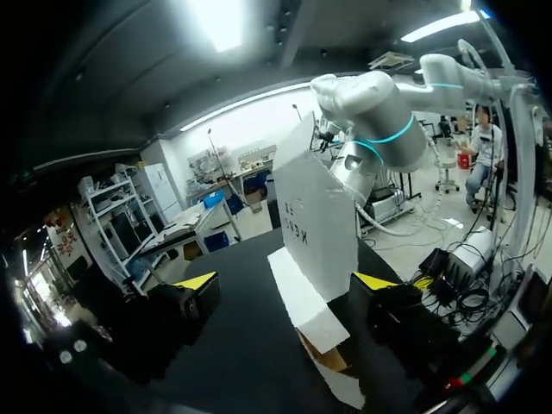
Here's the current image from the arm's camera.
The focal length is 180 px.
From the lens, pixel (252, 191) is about 4.17 m away.
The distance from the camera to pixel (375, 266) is 0.39 m.
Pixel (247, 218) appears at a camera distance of 3.47 m.
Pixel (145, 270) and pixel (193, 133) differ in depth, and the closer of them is pixel (145, 270).
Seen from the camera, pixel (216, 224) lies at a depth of 3.58 m.
